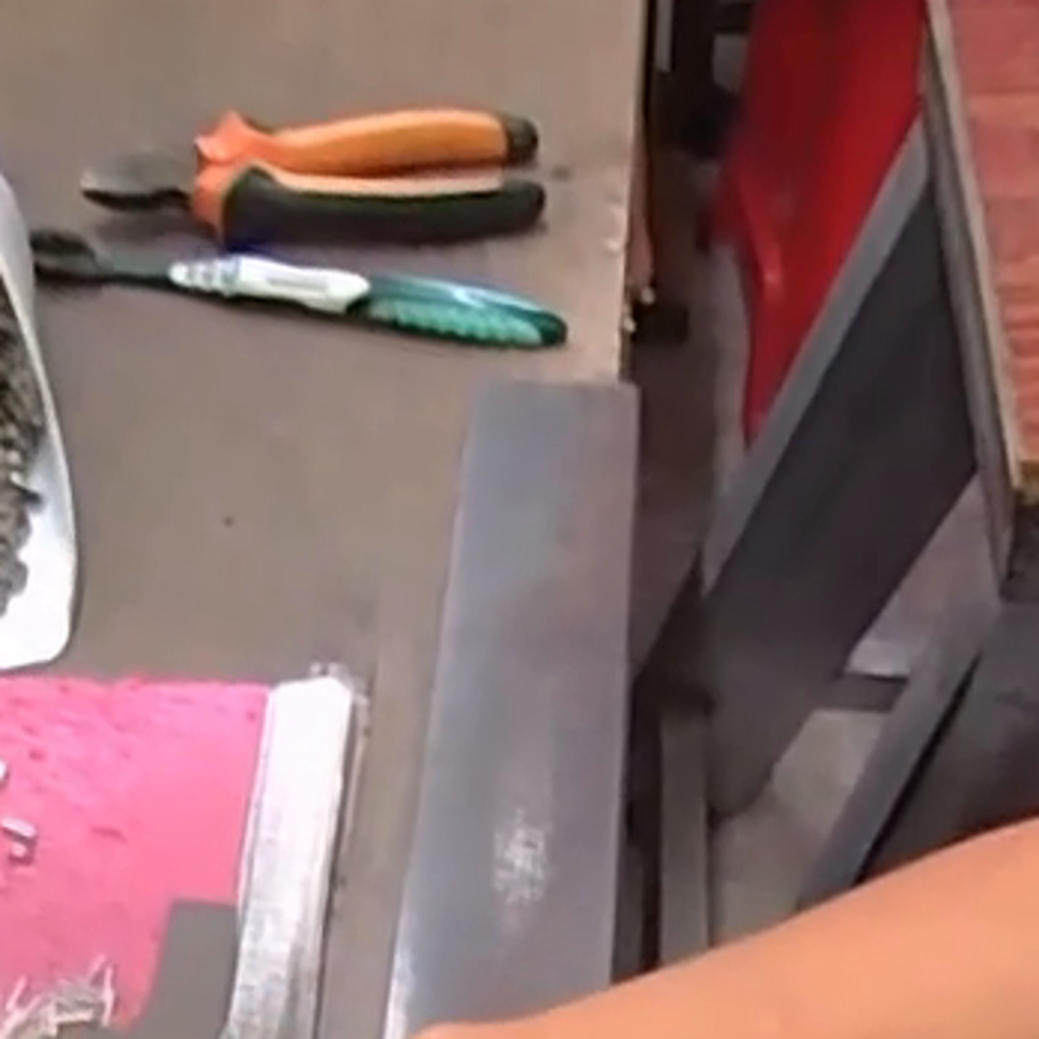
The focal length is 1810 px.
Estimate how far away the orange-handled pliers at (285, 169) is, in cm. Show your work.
Edges: (85, 195), (542, 183)
Real size across the line of sight: about 15.6 cm
Size in the image = sqrt((542 - 85)^2 + (195 - 183)^2) = 457 px
Distance = focal length * real size / size in the image = 1810 * 15.6 / 457 = 61.8 cm
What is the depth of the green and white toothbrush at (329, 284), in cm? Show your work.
Edges: (31, 244), (568, 329)
Real size across the line of sight: about 17.6 cm
Size in the image = sqrt((568 - 31)^2 + (329 - 244)^2) = 544 px
Distance = focal length * real size / size in the image = 1810 * 17.6 / 544 = 58.6 cm
